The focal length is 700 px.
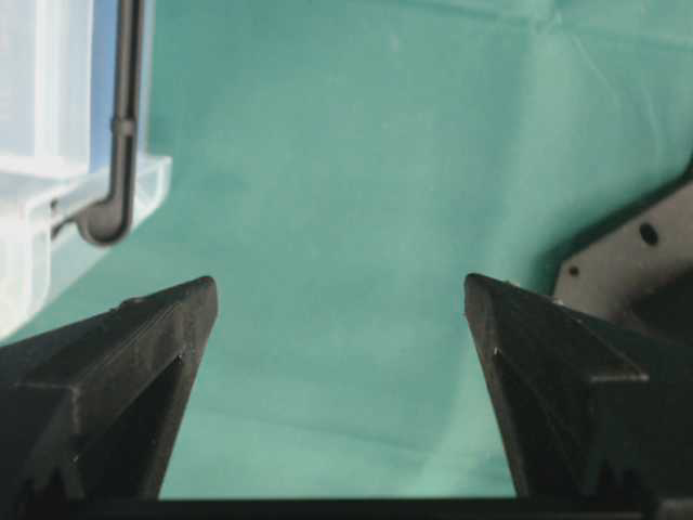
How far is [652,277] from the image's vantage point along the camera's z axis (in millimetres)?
342

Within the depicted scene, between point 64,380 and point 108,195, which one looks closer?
point 64,380

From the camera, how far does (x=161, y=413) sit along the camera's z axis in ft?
0.418

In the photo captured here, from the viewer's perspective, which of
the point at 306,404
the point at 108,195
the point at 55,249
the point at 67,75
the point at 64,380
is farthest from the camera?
the point at 306,404

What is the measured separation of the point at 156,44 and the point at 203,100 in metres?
0.035

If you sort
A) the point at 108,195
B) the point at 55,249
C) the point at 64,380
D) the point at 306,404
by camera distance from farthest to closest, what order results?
1. the point at 306,404
2. the point at 108,195
3. the point at 55,249
4. the point at 64,380

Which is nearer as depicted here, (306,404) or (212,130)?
(212,130)

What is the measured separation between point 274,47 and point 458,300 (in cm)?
16.4

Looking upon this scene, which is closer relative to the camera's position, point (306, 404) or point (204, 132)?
point (204, 132)

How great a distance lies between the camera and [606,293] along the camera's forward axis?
1.155 feet

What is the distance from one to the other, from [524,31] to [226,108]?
0.498 feet

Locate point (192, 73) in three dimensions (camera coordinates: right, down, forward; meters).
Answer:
(-0.075, -0.099, 0.354)

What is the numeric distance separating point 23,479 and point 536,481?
8.2 cm

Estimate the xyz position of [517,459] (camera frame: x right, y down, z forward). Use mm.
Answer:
(32, 35, 129)

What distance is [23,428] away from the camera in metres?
0.082

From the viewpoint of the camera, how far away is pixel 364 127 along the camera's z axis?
0.358 meters

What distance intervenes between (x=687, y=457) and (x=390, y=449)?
1.140 ft

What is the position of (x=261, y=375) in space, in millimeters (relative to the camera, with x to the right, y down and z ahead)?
(-46, 61, 404)

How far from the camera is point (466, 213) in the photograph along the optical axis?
14.51 inches

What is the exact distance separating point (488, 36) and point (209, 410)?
0.256 meters

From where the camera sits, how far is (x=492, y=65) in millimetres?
345

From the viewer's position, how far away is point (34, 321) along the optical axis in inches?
15.80

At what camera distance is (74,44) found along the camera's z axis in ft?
0.665
